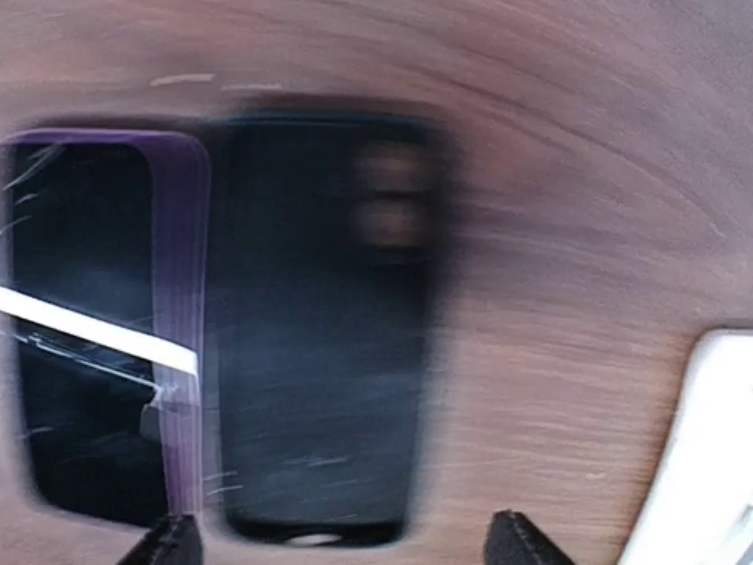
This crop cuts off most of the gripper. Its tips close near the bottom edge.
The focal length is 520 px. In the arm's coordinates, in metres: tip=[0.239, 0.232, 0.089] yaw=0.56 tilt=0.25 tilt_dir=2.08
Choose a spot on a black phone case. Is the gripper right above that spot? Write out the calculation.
Black phone case: at (319, 302)
Spot straight below the gripper: (339, 391)
Error right in the picture ≈ -0.006 m
Error up in the picture ≈ 0.031 m
Picture right, in the arm's axes = (cos(yaw), sin(yaw)) = (cos(0.56), sin(0.56)) = (0.847, 0.531)
Picture up, in the arm's axes = (-sin(yaw), cos(yaw)) = (-0.531, 0.847)
Move = error right · picture right + error up · picture up = -0.006 · (0.847, 0.531) + 0.031 · (-0.531, 0.847) = (-0.022, 0.023) m
Goal = tip + move = (0.239, 0.232) + (-0.022, 0.023) = (0.217, 0.255) m
Length of the move = √((-0.022)² + 0.023²) = 0.032 m
Lined up (within 0.02 m)? 0.032 ≥ 0.02, so no
